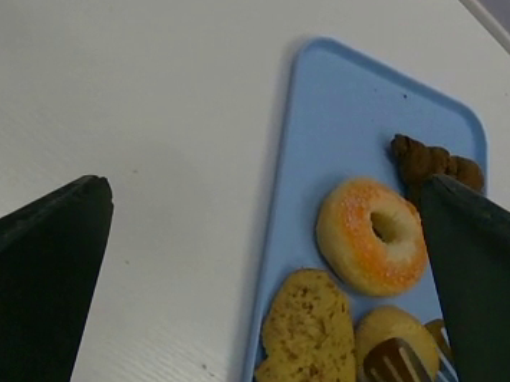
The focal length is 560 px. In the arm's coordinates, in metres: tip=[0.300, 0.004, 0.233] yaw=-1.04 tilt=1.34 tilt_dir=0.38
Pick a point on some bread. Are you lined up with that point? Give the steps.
Bread: pixel (306, 375)
Spot straight below the gripper: (74, 283)
Offset right in the image ≈ 0.140 m
Offset up in the image ≈ -0.050 m
Image right, in the arm's axes = (cos(yaw), sin(yaw)) = (cos(-1.04), sin(-1.04)) = (0.506, -0.862)
Image up, in the arm's axes = (-sin(yaw), cos(yaw)) = (0.862, 0.506)
Move = offset right × image right + offset up × image up = 0.140 × (0.506, -0.862) + (-0.050) × (0.862, 0.506) = (0.028, -0.146) m
Goal = tip + move = (0.300, 0.004) + (0.028, -0.146) = (0.328, -0.142) m
Distance to move = √(0.028² + (-0.146)²) = 0.149 m
Lined up (within 0.02 m)? 0.149 ≥ 0.02, so no
